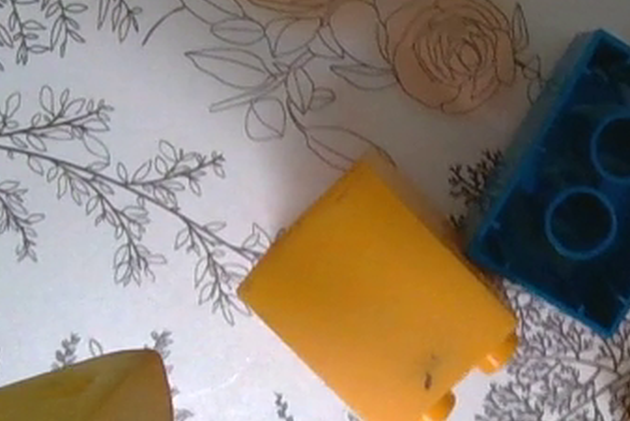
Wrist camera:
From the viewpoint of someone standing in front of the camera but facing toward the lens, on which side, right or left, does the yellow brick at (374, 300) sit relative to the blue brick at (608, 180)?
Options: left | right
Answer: right
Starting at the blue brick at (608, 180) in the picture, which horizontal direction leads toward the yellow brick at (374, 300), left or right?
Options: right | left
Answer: left
